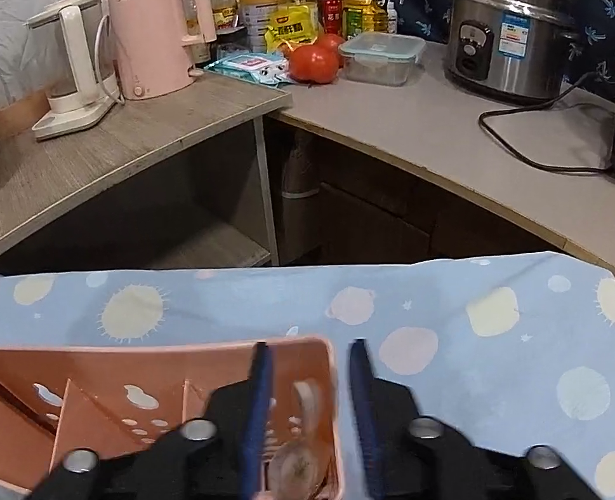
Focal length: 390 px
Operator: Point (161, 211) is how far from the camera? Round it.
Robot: Point (161, 211) sits about 94 cm away.
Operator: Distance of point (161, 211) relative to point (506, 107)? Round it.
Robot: About 81 cm.
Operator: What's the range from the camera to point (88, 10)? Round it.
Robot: Approximately 47 cm.
